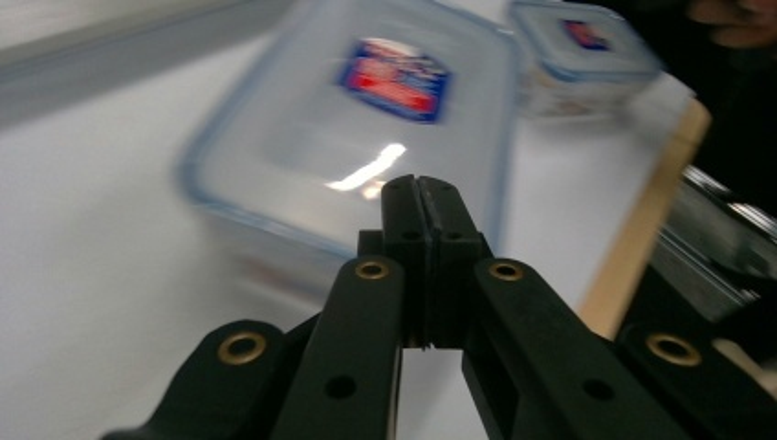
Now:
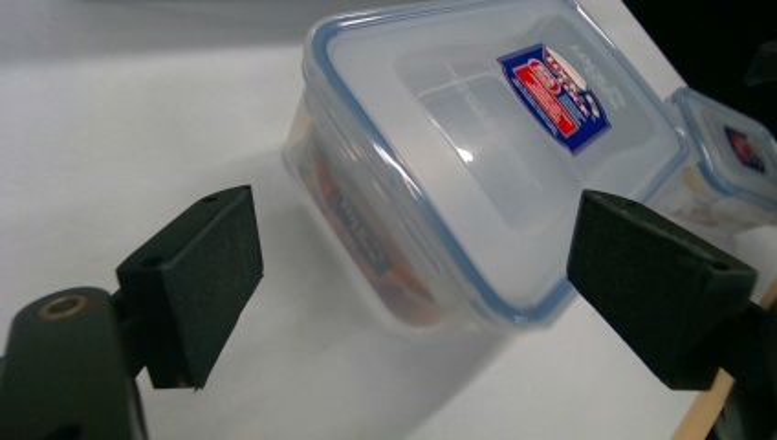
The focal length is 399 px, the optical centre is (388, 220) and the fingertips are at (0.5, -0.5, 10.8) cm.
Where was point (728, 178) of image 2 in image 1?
[570, 67]
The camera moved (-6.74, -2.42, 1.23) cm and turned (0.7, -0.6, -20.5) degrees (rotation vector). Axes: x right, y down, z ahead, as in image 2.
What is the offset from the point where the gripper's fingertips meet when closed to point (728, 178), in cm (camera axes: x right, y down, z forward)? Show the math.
Match in image 1: (570, 67)
Lens distortion: small
Without the rotation = (570, 67) rotated by (-0.7, 0.6, 20.5) degrees = (616, 146)
Parallax in x = 616 - 728 = -112 px
Pixels from centre = 616 - 388 = 228 px
Depth = (focal length * move right - pixels from centre * move ahead) / parallax = (399 * (-6.74) - 228 * 1.23) / (-112) = (-2689.26 - 280.44) / (-112) = -2969.7 / (-112) = 26.5 cm
Right of the camera ~ 22.8 cm
Down from the camera ~ -2.8 cm
Offset = (right, down, depth) - fingertips = (22.8, -2.8, 26.5) - (0.5, -0.5, 10.8) = (22.3, -2.3, 15.7) cm
Between the fingers? no
